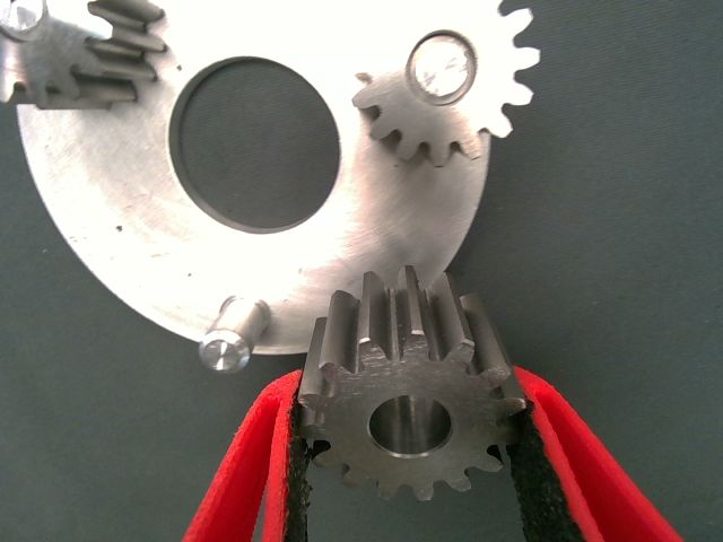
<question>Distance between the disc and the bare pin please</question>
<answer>5.1 centimetres</answer>
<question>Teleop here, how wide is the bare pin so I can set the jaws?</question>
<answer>1.3 centimetres</answer>
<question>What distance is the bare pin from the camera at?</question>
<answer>12.2 centimetres</answer>
